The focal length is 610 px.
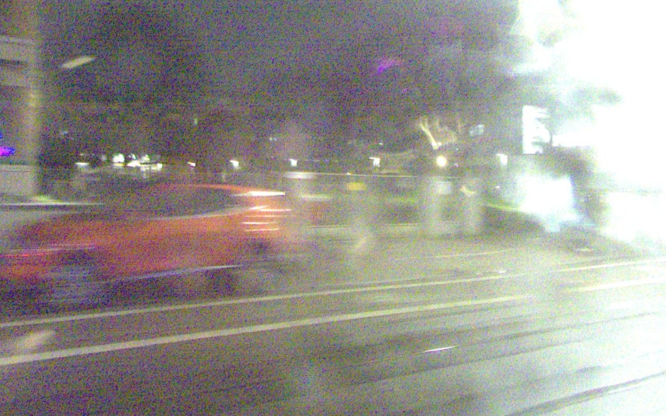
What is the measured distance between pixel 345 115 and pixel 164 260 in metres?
19.2

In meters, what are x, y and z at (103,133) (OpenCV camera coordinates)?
(-20.69, -6.43, 52.43)

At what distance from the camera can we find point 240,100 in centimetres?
3377

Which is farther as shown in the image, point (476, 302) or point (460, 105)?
point (460, 105)

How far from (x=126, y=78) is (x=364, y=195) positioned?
26.0m

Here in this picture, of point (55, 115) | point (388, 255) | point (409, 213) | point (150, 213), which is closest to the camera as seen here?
point (150, 213)

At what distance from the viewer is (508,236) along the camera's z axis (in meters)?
18.7

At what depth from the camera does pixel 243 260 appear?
8.97 metres

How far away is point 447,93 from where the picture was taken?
24.1m

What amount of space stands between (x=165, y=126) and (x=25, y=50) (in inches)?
866

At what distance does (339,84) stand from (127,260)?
75.8 ft

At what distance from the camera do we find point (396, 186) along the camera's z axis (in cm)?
1884

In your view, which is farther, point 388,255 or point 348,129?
point 348,129

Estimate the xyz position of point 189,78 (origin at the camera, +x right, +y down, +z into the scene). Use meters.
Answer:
(-10.36, -9.03, 42.71)

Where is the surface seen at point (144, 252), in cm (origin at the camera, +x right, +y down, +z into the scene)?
(-255, 58, 801)

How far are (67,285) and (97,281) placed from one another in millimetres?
472

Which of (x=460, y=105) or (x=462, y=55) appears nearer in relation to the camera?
(x=460, y=105)

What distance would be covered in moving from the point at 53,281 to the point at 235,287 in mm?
2807

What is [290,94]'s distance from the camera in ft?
114

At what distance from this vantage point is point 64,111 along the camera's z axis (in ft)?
178

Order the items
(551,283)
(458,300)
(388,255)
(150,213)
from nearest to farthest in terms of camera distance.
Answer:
1. (150,213)
2. (458,300)
3. (551,283)
4. (388,255)

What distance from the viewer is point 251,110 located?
35.7 m

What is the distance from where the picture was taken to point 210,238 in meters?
8.57
